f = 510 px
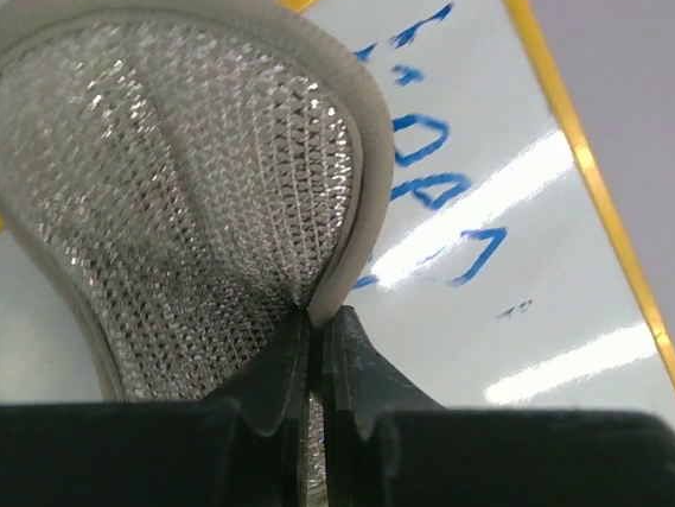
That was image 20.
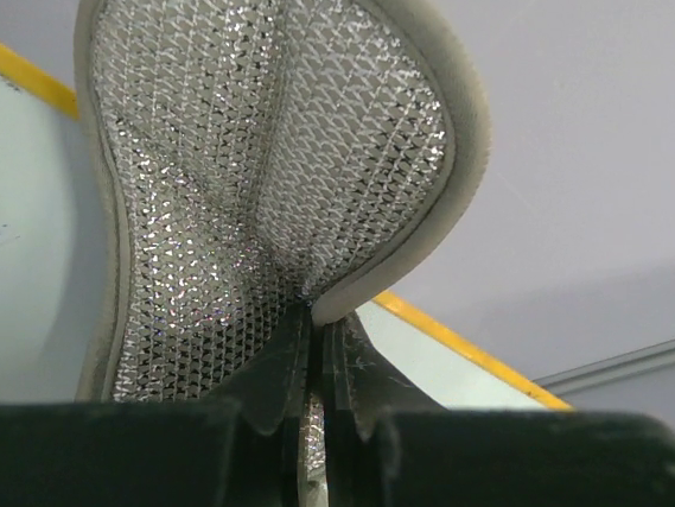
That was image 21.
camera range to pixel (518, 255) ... 45 cm
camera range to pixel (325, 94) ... 10 cm
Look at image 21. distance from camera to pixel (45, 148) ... 11 cm
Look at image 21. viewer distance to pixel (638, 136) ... 33 cm
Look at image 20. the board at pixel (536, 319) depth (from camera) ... 17 cm
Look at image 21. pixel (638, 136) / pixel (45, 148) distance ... 34 cm
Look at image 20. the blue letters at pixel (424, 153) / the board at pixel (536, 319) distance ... 7 cm
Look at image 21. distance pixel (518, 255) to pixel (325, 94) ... 39 cm
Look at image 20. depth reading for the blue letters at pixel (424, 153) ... 14 cm
